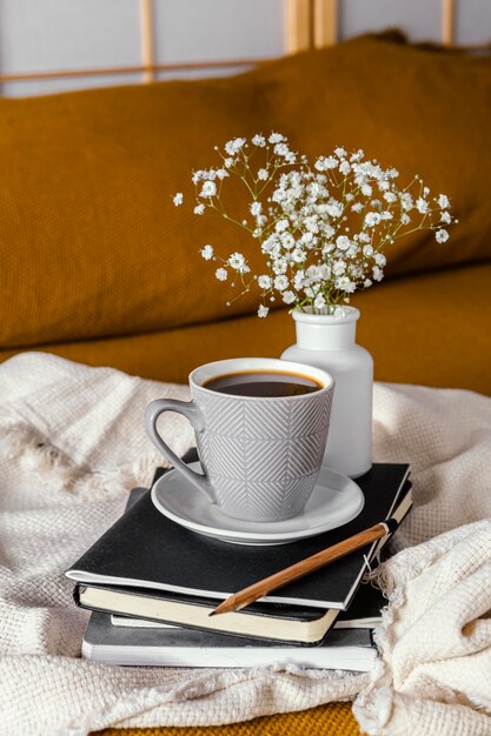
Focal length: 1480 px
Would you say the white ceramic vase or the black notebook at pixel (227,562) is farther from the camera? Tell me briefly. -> The white ceramic vase, I'd say.
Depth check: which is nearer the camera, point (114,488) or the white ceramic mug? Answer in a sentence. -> I'd say the white ceramic mug.
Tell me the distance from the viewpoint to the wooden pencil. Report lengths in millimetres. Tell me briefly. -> Estimated at 946 mm.
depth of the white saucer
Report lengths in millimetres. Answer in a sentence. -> I'd estimate 1000 mm.
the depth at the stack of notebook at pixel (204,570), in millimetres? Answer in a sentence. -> It's about 957 mm away.
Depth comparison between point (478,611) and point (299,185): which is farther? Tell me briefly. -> Farther: point (299,185)
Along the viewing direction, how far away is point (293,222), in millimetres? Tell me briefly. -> 1142 mm from the camera.
